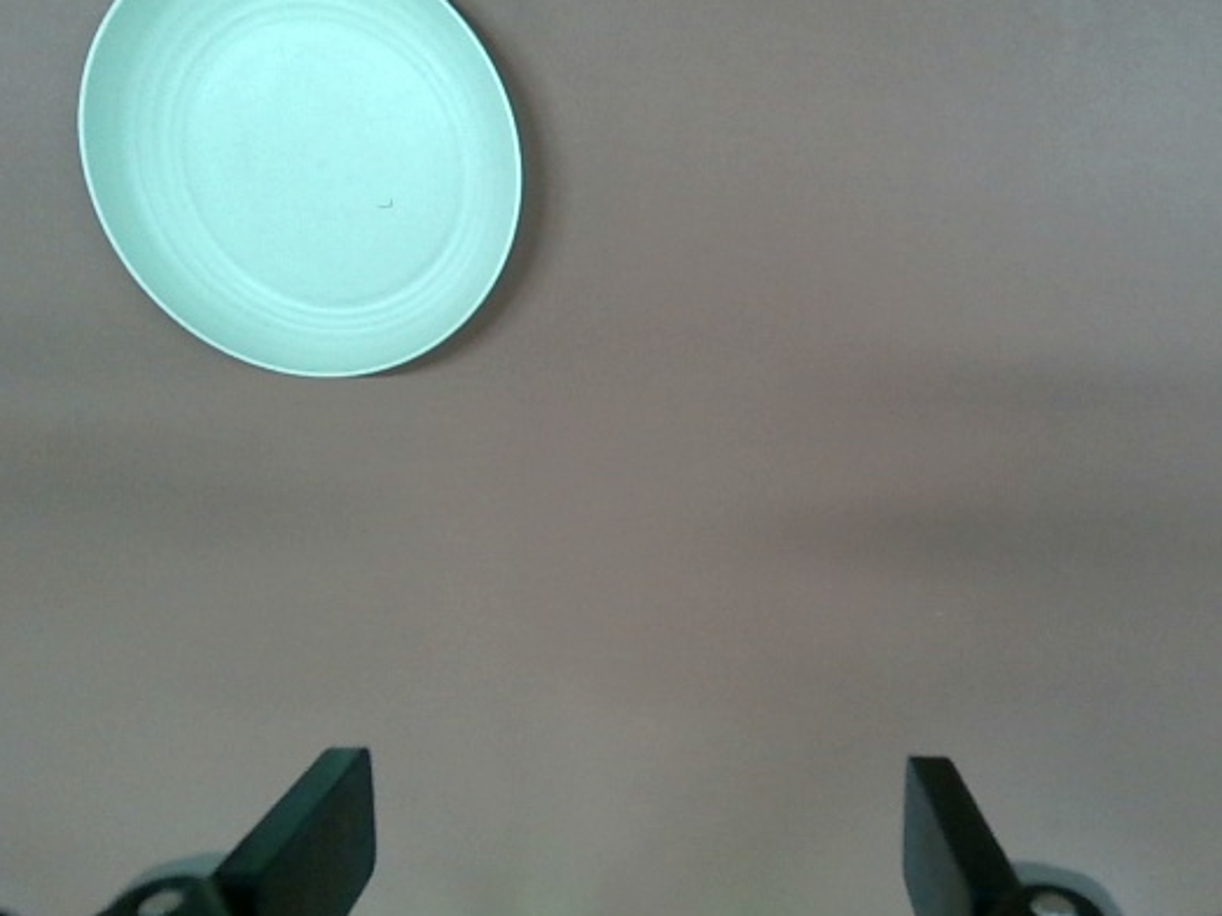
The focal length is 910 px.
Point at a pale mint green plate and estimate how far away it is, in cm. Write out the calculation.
Location: (297, 136)
Edge pixels: (82, 150), (517, 150)
Apparent size = 517 - 82 = 435 px
Actual size ≈ 22.3 cm
Depth = focal length × actual size / apparent size = 910 × 22.3 / 435 = 46.7 cm
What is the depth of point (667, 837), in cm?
63.0
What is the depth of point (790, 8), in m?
0.474
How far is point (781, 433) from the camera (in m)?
0.543
